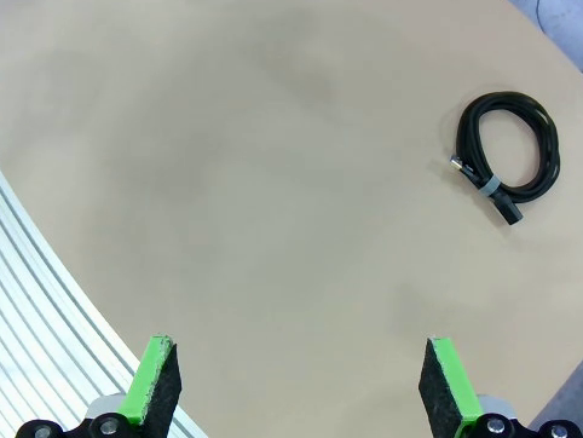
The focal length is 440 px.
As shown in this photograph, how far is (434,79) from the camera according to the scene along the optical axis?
442 millimetres

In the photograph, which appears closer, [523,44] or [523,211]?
[523,211]

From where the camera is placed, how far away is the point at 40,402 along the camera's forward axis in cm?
53.5

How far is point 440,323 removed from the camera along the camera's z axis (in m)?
0.40

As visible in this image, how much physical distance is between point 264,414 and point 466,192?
298mm

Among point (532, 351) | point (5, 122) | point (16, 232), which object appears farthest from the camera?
point (16, 232)

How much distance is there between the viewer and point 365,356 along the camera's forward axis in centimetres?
39.9

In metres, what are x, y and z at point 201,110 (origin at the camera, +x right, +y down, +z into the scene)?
(-0.094, -0.114, 0.442)

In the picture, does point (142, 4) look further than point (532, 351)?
Yes

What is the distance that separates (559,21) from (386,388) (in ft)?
5.78

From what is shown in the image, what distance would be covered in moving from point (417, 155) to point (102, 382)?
0.50m

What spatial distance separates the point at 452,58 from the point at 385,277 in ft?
0.84

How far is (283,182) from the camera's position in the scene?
0.43 m

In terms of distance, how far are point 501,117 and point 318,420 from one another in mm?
370

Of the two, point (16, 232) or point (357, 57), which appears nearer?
point (357, 57)

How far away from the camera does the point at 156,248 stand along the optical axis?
420mm

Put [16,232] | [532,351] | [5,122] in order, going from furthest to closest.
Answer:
[16,232] → [5,122] → [532,351]

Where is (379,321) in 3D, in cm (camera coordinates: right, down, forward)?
(8.4, 9.7, 40.4)

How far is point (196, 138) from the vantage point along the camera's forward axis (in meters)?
0.44

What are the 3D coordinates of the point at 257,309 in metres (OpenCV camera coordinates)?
(-0.033, 0.085, 0.408)

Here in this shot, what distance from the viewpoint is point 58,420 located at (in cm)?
53.0

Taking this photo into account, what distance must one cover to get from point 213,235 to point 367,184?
158mm

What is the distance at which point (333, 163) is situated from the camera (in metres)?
0.43
